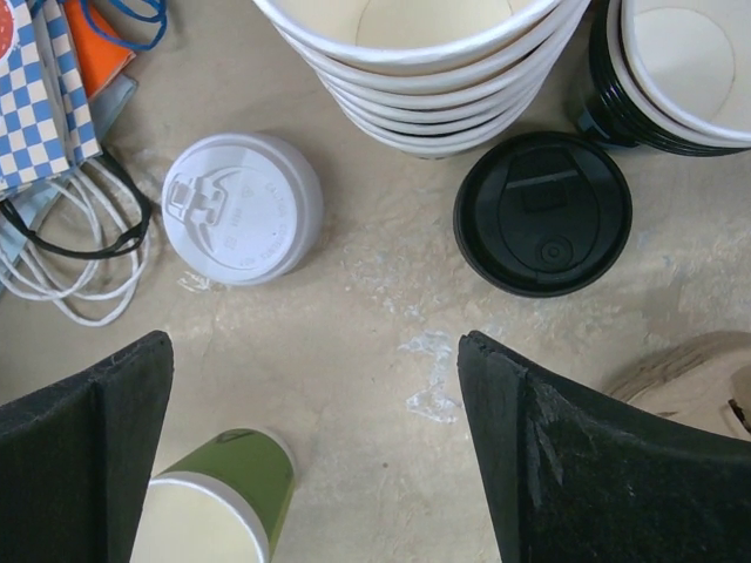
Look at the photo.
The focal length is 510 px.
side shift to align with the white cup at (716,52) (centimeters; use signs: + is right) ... 18.2
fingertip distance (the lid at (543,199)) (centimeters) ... 17.1
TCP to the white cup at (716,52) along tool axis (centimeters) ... 14.7
